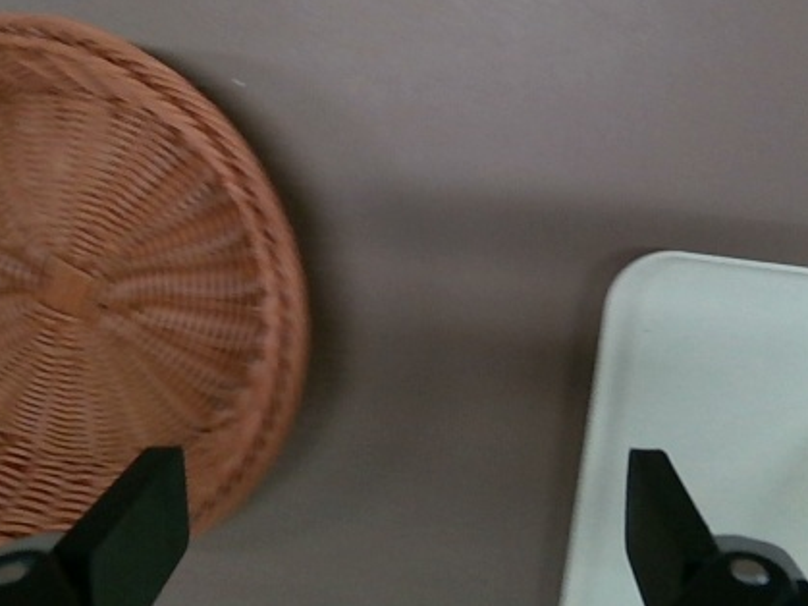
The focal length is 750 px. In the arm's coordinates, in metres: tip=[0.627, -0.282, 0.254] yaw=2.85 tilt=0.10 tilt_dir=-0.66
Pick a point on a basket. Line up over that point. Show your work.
Basket: pixel (58, 276)
Going straight down, the gripper lands at: (487, 255)
Gap right in the picture ≈ -0.242 m
Gap up in the picture ≈ -0.012 m
Picture right, in the arm's axes = (cos(yaw), sin(yaw)) = (cos(2.85), sin(2.85)) = (-0.958, 0.287)
Picture up, in the arm's axes = (-sin(yaw), cos(yaw)) = (-0.287, -0.958)
Move = gap right × picture right + gap up × picture up = -0.242 × (-0.958, 0.287) + (-0.012) × (-0.287, -0.958) = (0.235, -0.058) m
Goal = tip + move = (0.627, -0.282) + (0.235, -0.058) = (0.862, -0.340) m
Distance to move = √(0.235² + (-0.058)²) = 0.242 m
Lined up before moving (within 0.02 m)? 0.242 ≥ 0.02, so no
